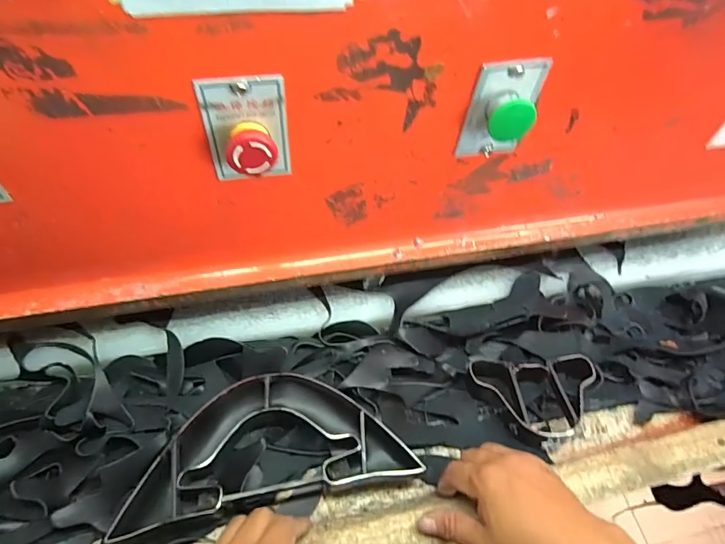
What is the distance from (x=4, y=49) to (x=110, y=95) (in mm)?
56

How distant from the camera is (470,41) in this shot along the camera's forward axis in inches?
12.42

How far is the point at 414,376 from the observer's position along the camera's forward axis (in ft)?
1.605

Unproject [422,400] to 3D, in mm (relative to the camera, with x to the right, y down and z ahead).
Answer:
(65, 140, 478)

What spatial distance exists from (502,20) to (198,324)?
1.337ft

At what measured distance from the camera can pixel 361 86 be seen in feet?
1.068

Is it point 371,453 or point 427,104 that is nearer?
point 427,104

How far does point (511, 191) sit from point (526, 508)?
0.306 metres

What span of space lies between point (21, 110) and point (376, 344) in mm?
370

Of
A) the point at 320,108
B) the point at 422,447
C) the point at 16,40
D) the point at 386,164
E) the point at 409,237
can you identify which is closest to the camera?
the point at 16,40

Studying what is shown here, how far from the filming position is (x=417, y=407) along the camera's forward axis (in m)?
0.477

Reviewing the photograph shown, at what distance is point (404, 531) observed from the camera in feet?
1.232

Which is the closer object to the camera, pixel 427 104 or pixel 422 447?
pixel 427 104

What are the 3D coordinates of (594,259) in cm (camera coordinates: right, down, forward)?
(30.7, -1.6, 58.0)

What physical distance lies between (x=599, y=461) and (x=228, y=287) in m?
0.407

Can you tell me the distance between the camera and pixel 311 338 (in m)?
0.493

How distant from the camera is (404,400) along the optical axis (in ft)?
1.547

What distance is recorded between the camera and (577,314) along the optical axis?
1.713ft

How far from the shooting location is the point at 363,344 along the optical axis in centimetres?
48.8

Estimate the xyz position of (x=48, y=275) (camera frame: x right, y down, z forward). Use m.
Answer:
(-0.295, 0.003, 0.409)

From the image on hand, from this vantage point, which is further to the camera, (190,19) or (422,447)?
(422,447)

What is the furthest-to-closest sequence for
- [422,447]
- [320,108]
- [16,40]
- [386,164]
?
[422,447] > [386,164] > [320,108] > [16,40]

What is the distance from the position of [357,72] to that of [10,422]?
1.469ft
